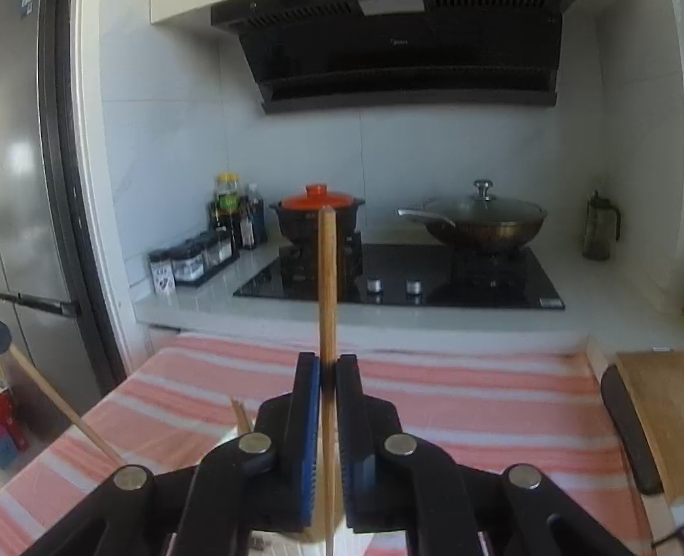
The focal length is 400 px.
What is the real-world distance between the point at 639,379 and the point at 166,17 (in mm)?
1293

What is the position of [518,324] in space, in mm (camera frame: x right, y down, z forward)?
(340, 92, 721)

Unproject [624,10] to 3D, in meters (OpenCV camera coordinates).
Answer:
(0.744, -0.669, 0.664)

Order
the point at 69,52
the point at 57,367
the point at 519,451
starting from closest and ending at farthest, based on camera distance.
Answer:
the point at 519,451 → the point at 69,52 → the point at 57,367

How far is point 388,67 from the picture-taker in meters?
0.980

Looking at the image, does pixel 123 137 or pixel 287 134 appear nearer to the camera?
pixel 123 137

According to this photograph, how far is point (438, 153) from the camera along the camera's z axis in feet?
3.829

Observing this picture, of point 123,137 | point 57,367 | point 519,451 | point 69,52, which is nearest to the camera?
point 519,451

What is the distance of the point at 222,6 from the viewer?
79.3cm

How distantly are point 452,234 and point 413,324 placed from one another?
241 mm

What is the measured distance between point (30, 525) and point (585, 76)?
1.624 meters

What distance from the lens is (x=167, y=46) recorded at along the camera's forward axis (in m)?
0.928

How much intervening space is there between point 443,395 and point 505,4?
0.883 m

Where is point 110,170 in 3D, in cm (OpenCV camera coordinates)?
(-54.1, -24.7, 80.3)

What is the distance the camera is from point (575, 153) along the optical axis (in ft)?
3.429

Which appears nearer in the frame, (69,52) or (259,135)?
(69,52)

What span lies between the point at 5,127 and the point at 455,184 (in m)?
1.378

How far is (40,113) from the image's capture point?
727 mm

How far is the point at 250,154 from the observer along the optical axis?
4.296 ft

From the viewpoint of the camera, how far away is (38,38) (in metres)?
0.655

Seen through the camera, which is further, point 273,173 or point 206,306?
point 273,173

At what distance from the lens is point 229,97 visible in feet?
4.121

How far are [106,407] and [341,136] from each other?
1014 mm
